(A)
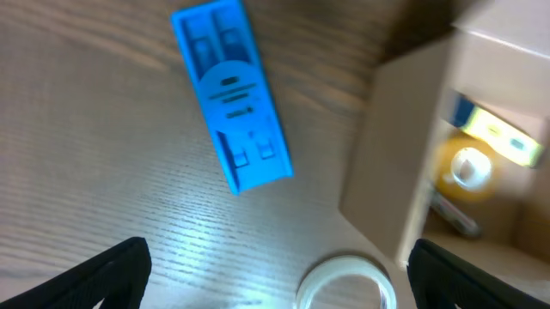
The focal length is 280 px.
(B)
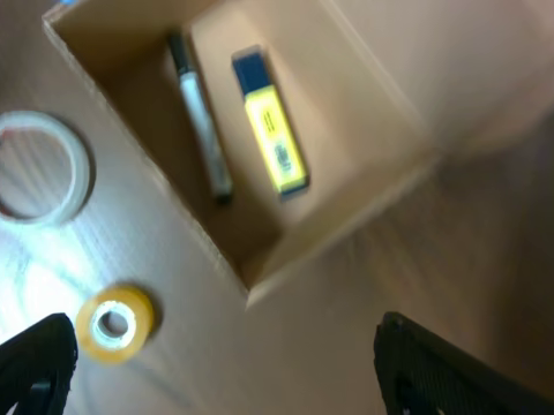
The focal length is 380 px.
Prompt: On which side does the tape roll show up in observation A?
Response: right

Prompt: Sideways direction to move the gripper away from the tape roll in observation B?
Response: right

